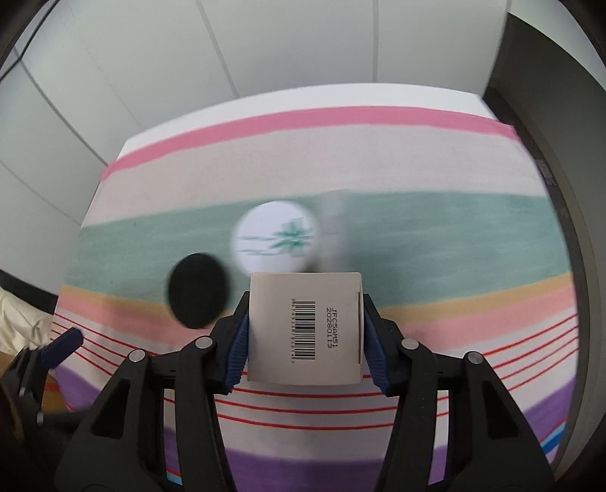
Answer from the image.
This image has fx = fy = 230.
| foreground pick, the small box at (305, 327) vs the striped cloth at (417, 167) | The small box. |
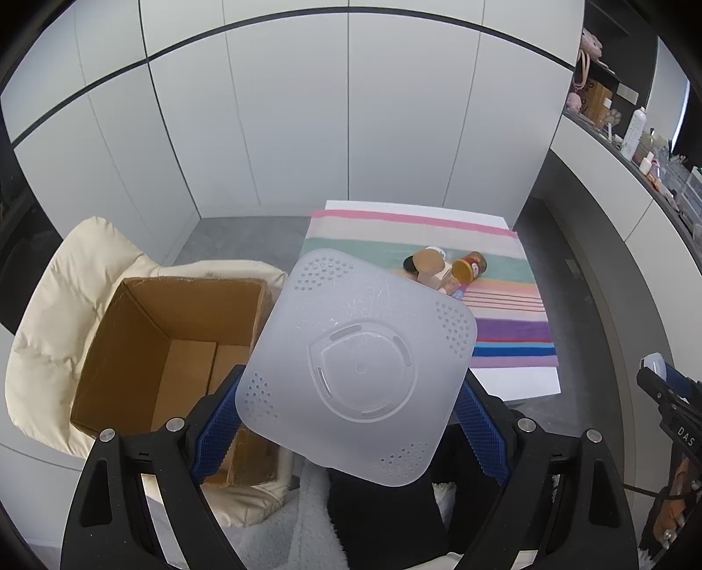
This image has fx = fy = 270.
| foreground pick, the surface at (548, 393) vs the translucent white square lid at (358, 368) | The translucent white square lid at (358, 368). |
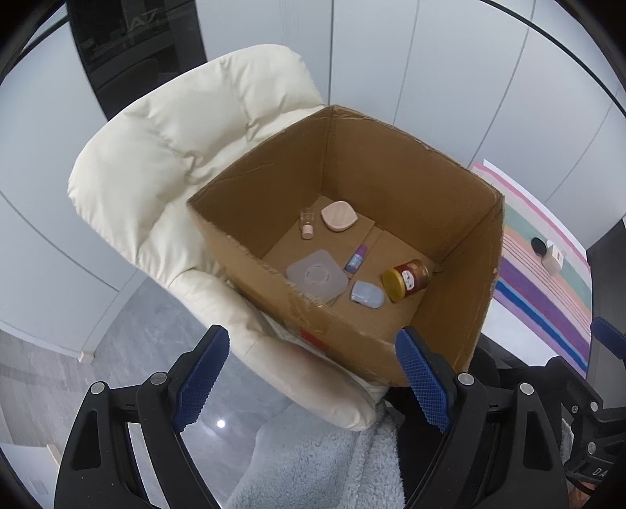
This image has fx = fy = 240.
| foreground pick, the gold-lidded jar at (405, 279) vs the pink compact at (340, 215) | The gold-lidded jar. |
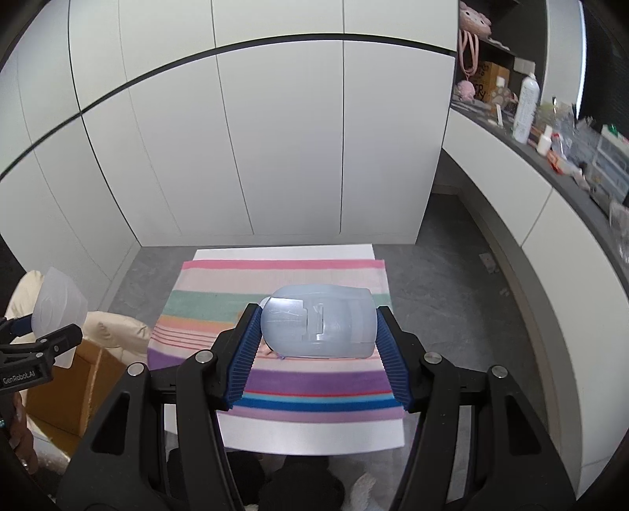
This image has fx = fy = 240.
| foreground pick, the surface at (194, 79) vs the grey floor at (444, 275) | The surface at (194, 79). |
